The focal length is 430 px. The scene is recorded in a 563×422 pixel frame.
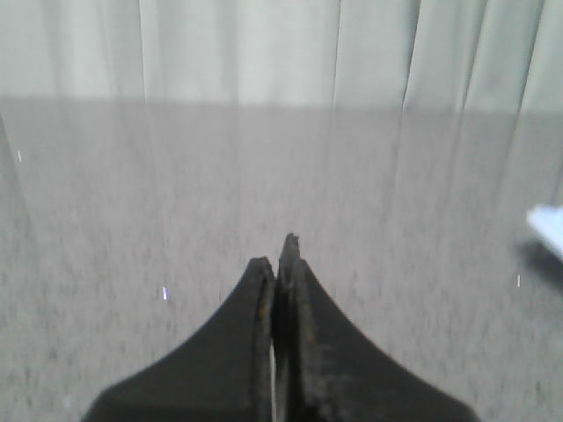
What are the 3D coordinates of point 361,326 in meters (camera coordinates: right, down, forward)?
(0.043, 0.073, 0.235)

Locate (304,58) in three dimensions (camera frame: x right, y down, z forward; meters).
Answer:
(0.036, -0.214, 0.694)

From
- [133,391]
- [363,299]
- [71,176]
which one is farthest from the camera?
[71,176]

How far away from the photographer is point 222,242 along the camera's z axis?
0.314 metres

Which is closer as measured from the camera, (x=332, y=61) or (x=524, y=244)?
(x=524, y=244)

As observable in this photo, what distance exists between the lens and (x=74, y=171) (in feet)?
1.424

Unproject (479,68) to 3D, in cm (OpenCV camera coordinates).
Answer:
(31.7, -19.8, 69.7)

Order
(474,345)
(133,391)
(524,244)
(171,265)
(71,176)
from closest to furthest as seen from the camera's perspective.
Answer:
1. (133,391)
2. (474,345)
3. (171,265)
4. (524,244)
5. (71,176)

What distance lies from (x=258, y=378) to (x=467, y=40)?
28.67 inches

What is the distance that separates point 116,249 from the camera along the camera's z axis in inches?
11.89

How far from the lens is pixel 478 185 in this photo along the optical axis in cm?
42.7

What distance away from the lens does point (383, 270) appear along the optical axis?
28.6 centimetres

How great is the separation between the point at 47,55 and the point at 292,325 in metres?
0.757

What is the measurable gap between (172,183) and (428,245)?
0.238 meters

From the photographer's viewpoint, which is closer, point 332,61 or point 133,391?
point 133,391

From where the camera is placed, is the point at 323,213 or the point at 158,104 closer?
the point at 323,213

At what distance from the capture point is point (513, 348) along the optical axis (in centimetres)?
22.3

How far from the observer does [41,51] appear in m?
0.697

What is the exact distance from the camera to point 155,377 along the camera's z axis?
62 mm

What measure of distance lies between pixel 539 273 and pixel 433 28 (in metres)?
0.490

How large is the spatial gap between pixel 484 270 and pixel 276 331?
229 mm

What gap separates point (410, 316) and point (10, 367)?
0.669ft

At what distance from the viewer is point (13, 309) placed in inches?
9.54
